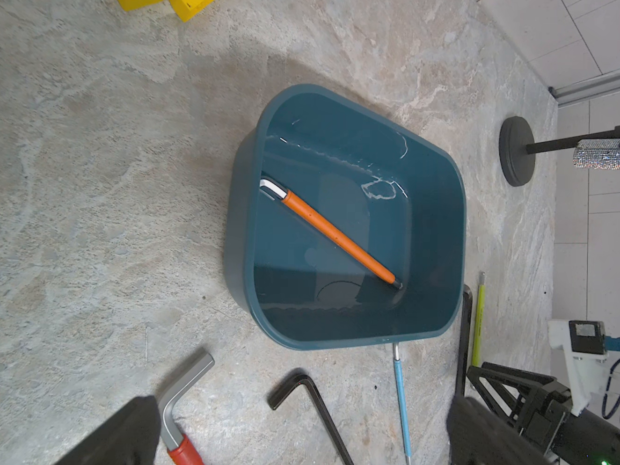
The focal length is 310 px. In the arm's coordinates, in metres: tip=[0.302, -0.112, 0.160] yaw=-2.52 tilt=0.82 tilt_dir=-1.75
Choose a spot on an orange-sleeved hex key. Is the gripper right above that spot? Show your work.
Orange-sleeved hex key: pixel (294, 202)
Going straight down, the gripper lands at: (173, 321)
Offset right in the image ≈ 0.086 m
Offset up in the image ≈ 0.081 m
Image right, in the arm's axes = (cos(yaw), sin(yaw)) = (cos(-2.52), sin(-2.52)) = (-0.813, -0.582)
Image up, in the arm's axes = (-sin(yaw), cos(yaw)) = (0.582, -0.813)
Move = offset right * image right + offset up * image up = 0.086 * (-0.813, -0.582) + 0.081 * (0.582, -0.813) = (-0.023, -0.116) m
New position = tip + move = (0.302, -0.112) + (-0.023, -0.116) = (0.279, -0.228) m
Length of the move = sqrt((-0.023)^2 + (-0.116)^2) = 0.118 m
Lined up (within 0.02 m)? 0.118 >= 0.02, so no
